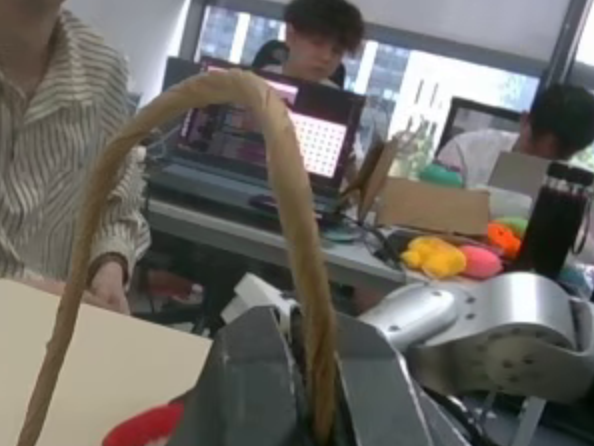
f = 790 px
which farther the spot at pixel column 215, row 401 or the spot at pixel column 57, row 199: the spot at pixel column 57, row 199
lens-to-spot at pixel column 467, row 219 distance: 1.370 m
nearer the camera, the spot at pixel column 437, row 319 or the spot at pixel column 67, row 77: the spot at pixel column 437, row 319
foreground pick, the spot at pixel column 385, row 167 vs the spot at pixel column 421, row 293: the spot at pixel column 421, row 293
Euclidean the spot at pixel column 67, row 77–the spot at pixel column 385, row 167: 0.573 m
